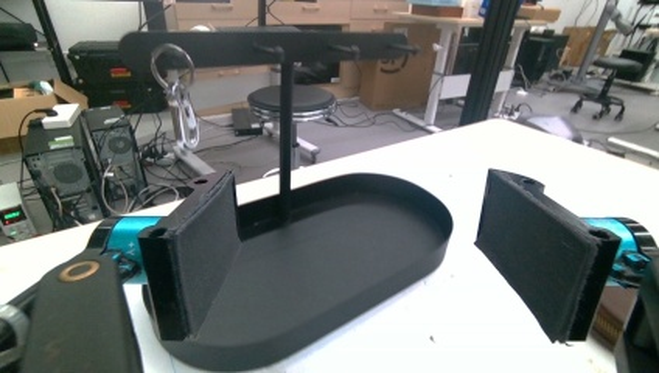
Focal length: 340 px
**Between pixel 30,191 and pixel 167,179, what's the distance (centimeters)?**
approx. 52.8 cm

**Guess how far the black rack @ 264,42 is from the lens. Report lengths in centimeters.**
approx. 25.7 cm

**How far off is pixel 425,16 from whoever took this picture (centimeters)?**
approx. 215.6 cm

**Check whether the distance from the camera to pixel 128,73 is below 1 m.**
no

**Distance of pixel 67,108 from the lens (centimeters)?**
approx. 137.5 cm

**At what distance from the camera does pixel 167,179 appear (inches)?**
approx. 64.3 in

